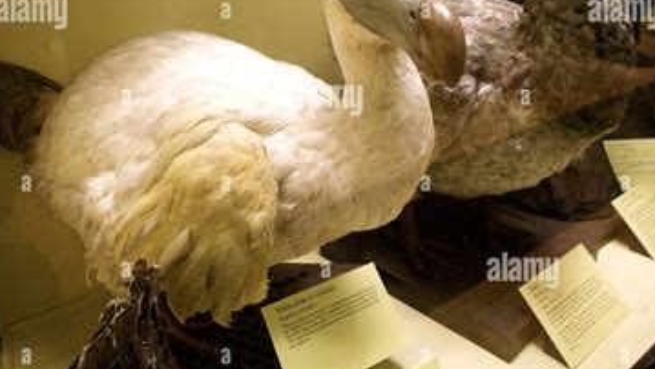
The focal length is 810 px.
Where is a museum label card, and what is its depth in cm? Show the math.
Pixel: (334, 327)
Opposite edges: (276, 351), (391, 304)
Span in pixels = √((391 − 276)² + (351 − 304)²) = 124 px
Real span ≈ 14.0 cm
Distance = focal length × real span / span in pixels = 810 × 14.0 / 124 = 91.5 cm
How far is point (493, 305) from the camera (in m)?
1.084
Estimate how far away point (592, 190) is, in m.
1.216
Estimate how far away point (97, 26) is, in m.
1.003
